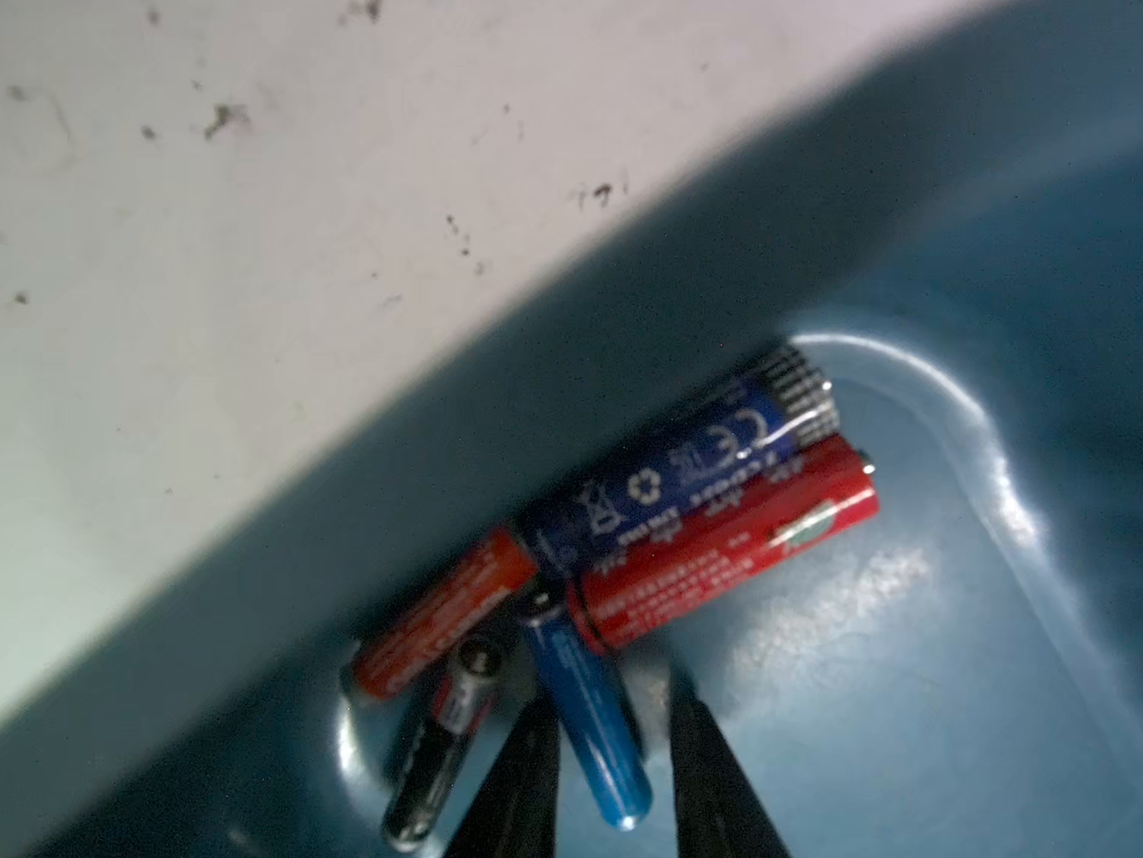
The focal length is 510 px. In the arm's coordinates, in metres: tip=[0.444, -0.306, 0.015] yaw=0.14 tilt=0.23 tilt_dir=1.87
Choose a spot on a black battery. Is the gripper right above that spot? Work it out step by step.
Black battery: pixel (461, 701)
Spot straight below the gripper: (621, 725)
Gap right in the picture ≈ -0.027 m
Gap up in the picture ≈ 0.010 m
Picture right, in the arm's axes = (cos(yaw), sin(yaw)) = (cos(0.14), sin(0.14)) = (0.990, 0.140)
Picture up, in the arm's axes = (-sin(yaw), cos(yaw)) = (-0.140, 0.990)
Move = gap right × picture right + gap up × picture up = -0.027 × (0.990, 0.140) + 0.010 × (-0.140, 0.990) = (-0.028, 0.006) m
Target = tip + move = (0.444, -0.306) + (-0.028, 0.006) = (0.416, -0.300) m
Distance to move = √((-0.028)² + 0.006²) = 0.029 m
Lined up (within 0.02 m)? 0.029 ≥ 0.02, so no
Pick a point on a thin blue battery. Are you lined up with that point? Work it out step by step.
Thin blue battery: pixel (573, 673)
Spot straight below the gripper: (621, 725)
Gap right in the picture ≈ -0.007 m
Gap up in the picture ≈ 0.016 m
Picture right, in the arm's axes = (cos(yaw), sin(yaw)) = (cos(0.14), sin(0.14)) = (0.990, 0.140)
Picture up, in the arm's axes = (-sin(yaw), cos(yaw)) = (-0.140, 0.990)
Move = gap right × picture right + gap up × picture up = -0.007 × (0.990, 0.140) + 0.016 × (-0.140, 0.990) = (-0.009, 0.015) m
Target = tip + move = (0.444, -0.306) + (-0.009, 0.015) = (0.435, -0.291) m
Distance to move = √((-0.009)² + 0.015²) = 0.017 m
Lined up (within 0.02 m)? 0.017 < 0.02, so yes
